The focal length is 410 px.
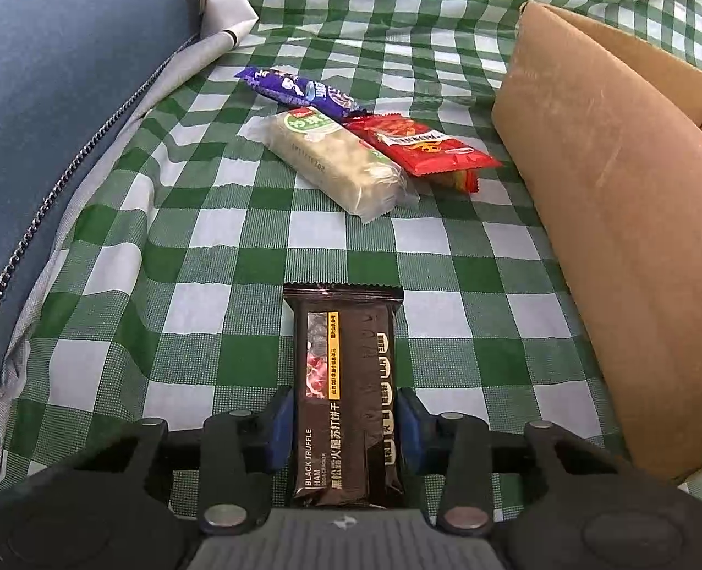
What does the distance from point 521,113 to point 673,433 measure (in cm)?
26.0

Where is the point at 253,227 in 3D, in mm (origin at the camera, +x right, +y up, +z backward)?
(-58, 34, -236)

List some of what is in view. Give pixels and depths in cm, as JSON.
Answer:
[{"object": "cardboard box", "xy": [634, 217], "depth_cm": 16.6}, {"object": "checked cloth", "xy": [227, 283], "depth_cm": 20.8}]

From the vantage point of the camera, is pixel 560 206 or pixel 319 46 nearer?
pixel 560 206

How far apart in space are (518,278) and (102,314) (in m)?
0.223

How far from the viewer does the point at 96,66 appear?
0.223 m

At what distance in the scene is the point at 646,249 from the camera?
15.7cm

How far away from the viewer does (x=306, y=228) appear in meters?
0.240

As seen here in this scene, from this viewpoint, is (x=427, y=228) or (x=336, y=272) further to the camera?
(x=427, y=228)

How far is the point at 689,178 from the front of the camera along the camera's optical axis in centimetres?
12.4

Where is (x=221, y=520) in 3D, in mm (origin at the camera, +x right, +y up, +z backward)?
(-21, -38, -56)

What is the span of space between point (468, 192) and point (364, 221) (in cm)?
8.8

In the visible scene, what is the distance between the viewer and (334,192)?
0.249m

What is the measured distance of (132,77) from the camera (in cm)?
28.2

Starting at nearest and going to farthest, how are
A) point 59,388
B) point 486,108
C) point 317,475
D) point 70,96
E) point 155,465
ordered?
point 155,465
point 317,475
point 59,388
point 70,96
point 486,108

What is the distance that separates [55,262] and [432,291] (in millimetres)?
214

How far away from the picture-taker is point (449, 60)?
17.51 inches

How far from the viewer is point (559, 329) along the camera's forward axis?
207 mm
